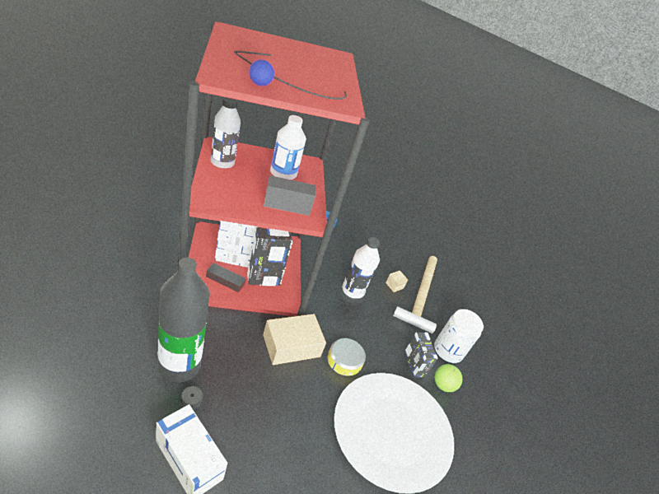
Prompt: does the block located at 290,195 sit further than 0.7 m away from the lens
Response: Yes.

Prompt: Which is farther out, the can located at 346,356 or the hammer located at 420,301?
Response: hammer

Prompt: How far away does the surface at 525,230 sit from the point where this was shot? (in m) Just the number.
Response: 1.78

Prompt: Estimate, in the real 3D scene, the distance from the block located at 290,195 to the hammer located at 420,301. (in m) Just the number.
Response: 0.52

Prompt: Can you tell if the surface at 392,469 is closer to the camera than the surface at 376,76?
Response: Yes.

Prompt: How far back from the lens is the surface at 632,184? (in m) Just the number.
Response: 2.28

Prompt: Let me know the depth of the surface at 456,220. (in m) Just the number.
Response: 1.71

